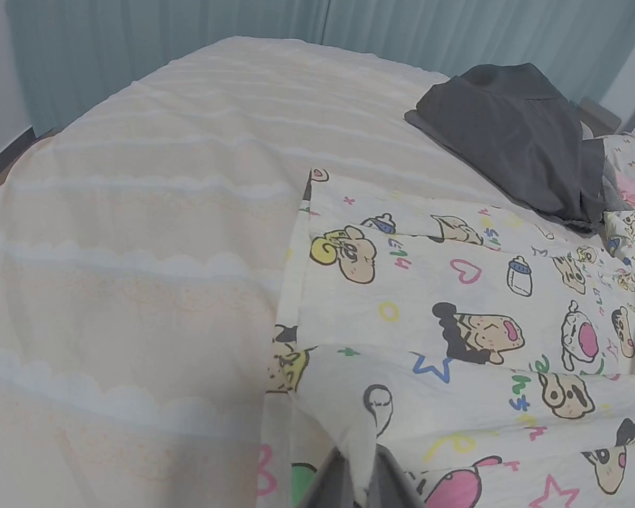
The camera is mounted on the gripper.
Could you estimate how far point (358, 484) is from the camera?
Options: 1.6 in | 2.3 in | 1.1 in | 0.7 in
2.3 in
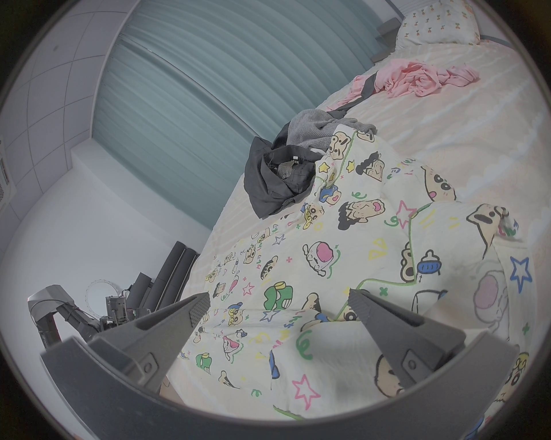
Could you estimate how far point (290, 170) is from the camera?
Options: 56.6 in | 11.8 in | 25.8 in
11.8 in
